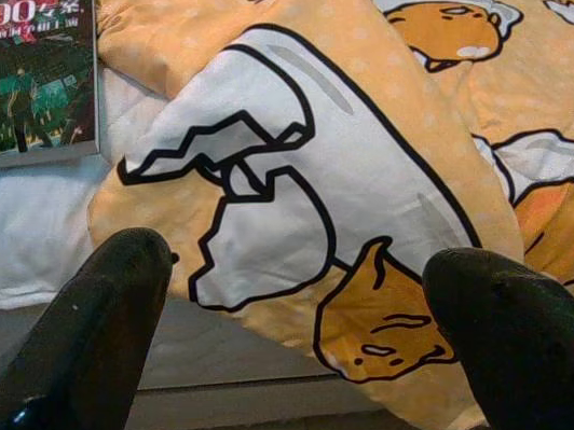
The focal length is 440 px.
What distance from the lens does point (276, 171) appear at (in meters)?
0.31

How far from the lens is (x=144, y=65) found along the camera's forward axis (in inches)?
13.05

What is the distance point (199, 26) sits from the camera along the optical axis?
0.34 meters

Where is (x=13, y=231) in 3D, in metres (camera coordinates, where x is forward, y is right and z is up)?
(0.296, -0.191, -0.011)

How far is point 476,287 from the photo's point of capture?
0.08 metres

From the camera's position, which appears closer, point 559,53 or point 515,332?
point 515,332

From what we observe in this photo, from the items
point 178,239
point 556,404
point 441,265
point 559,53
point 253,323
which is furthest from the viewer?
point 559,53

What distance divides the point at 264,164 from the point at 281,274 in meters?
0.09

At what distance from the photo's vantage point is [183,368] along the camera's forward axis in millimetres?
465

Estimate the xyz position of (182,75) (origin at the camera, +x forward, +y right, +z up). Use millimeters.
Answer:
(322, -77, 103)

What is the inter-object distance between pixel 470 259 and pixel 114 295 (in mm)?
68

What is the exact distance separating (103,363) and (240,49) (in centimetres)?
27.9

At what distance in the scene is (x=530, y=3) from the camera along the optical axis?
57.0 cm

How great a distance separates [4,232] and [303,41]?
251mm

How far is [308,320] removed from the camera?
1.210 ft

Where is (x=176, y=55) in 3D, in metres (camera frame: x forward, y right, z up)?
(0.327, -0.083, 0.120)

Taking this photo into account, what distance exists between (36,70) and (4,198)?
0.319ft

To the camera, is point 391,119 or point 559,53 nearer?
point 391,119

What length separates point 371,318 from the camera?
15.06 inches

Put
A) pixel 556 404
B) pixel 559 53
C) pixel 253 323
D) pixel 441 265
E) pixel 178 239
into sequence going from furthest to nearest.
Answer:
pixel 559 53
pixel 253 323
pixel 178 239
pixel 441 265
pixel 556 404

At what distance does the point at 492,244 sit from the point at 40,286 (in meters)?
0.34

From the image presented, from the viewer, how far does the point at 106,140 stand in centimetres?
31.5

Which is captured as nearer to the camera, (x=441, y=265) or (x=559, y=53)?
(x=441, y=265)
